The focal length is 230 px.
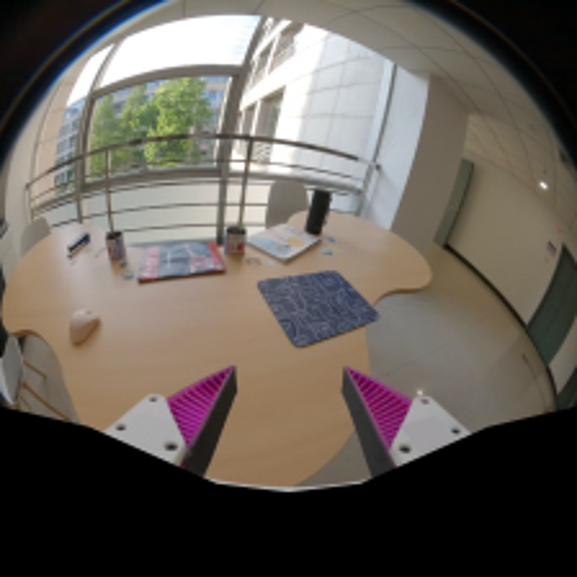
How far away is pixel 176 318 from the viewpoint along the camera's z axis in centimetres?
49.1

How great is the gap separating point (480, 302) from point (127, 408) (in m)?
3.978

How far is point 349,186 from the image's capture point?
2306mm

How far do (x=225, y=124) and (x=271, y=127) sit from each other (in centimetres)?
52.7

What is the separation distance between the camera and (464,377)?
1.377 m

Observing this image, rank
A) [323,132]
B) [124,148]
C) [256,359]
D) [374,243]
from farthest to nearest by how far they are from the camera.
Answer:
[323,132] > [124,148] > [374,243] > [256,359]

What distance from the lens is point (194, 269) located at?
64.3 centimetres

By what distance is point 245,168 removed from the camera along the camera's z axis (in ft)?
5.746

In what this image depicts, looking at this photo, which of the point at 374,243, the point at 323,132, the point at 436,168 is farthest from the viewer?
the point at 323,132

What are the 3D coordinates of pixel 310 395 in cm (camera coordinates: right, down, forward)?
(4.2, 21.1, 40.5)

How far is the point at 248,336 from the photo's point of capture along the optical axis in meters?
0.498

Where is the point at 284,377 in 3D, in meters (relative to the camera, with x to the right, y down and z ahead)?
(-0.009, 0.180, 0.430)

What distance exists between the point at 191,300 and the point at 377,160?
2.444 m

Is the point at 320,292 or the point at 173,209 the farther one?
the point at 173,209

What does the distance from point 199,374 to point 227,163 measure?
187.4 cm

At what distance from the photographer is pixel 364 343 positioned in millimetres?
540

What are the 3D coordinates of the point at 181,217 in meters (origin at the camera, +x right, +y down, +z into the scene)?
(-1.003, -0.656, 1.869)

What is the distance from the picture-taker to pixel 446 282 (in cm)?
274.6

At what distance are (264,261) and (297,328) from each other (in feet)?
0.994

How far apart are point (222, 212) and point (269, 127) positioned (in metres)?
0.983

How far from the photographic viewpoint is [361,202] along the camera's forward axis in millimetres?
2394

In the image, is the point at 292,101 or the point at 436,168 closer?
the point at 436,168

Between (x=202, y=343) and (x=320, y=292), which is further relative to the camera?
(x=320, y=292)
